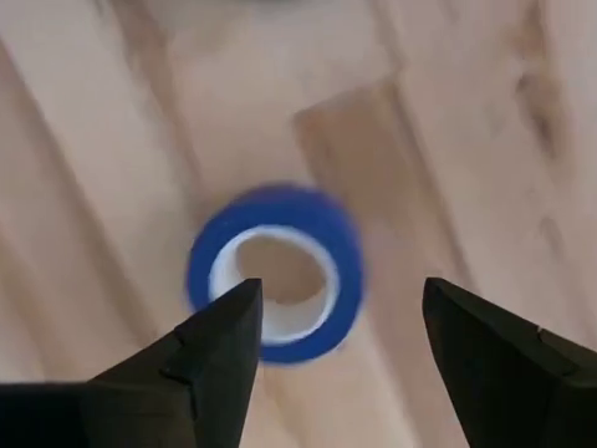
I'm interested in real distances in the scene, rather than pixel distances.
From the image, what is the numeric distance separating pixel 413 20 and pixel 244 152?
78 millimetres

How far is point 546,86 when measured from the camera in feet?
0.462

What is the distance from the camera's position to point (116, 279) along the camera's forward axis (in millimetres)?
190

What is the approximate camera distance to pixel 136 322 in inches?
7.77

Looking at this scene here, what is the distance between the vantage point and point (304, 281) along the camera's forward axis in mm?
174

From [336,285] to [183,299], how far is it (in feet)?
0.259

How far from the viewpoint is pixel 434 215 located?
162 millimetres

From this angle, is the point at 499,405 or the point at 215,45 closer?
the point at 499,405

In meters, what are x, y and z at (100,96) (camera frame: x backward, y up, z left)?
(-0.160, 0.050, 0.078)

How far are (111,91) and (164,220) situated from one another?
2.19 inches

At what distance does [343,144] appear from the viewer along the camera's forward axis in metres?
0.158

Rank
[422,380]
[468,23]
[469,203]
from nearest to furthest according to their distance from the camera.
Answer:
[468,23] < [469,203] < [422,380]

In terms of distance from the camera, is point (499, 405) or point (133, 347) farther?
point (133, 347)

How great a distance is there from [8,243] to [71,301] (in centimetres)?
3.9

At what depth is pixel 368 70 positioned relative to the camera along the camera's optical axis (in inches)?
5.80

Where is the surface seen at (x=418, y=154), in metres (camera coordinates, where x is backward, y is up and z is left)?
(-0.155, 0.027, -0.047)

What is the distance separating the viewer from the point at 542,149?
148 millimetres

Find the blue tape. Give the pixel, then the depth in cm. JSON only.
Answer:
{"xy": [274, 274], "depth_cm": 17.7}
